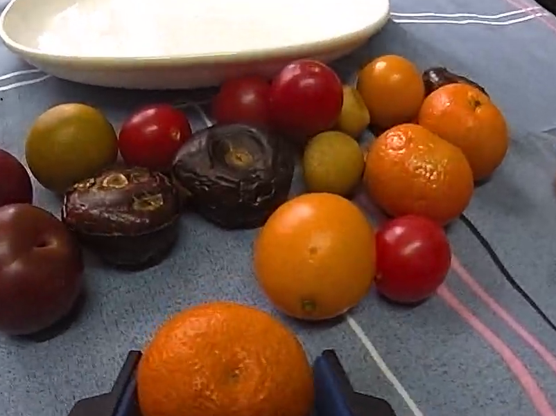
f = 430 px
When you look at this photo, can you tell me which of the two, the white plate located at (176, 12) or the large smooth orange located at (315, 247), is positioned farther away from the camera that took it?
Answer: Probably the white plate.
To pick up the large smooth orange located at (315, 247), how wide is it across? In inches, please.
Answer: Looks like 1.4 in.
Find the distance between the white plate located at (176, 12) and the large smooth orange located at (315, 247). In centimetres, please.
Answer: I get 23.1 cm.
